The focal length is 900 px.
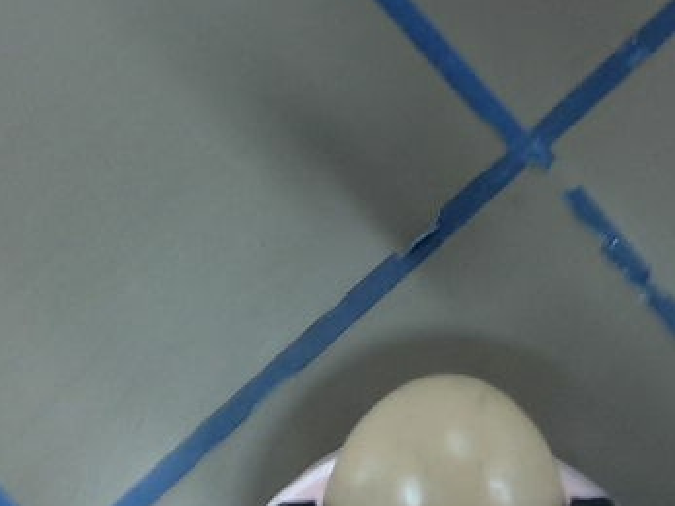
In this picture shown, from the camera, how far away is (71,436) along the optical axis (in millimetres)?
351

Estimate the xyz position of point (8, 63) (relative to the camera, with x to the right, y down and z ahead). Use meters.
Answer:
(-0.122, -0.071, 0.338)

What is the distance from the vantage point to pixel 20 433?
35.2 centimetres

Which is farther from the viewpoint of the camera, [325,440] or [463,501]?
[325,440]

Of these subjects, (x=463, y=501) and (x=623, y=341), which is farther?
(x=623, y=341)

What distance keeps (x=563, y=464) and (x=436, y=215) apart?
107 mm

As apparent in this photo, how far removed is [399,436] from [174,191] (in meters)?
0.202

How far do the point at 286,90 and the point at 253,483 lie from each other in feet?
0.493

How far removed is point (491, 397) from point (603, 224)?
0.186 metres

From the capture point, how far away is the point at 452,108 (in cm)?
33.0

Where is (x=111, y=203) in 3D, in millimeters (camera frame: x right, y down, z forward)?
(-85, -19, 342)

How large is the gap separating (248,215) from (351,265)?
0.141 feet

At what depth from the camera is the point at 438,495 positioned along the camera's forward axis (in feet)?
0.495

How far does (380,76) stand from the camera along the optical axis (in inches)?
13.04

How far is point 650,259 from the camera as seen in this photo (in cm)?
33.3

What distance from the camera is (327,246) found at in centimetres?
33.8

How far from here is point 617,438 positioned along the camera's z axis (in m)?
0.340

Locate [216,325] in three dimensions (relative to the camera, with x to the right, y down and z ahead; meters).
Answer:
(-0.046, 0.028, 0.344)

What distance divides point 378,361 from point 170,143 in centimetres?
11.3

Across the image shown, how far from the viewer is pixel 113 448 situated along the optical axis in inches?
13.78

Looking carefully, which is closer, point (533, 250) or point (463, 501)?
point (463, 501)
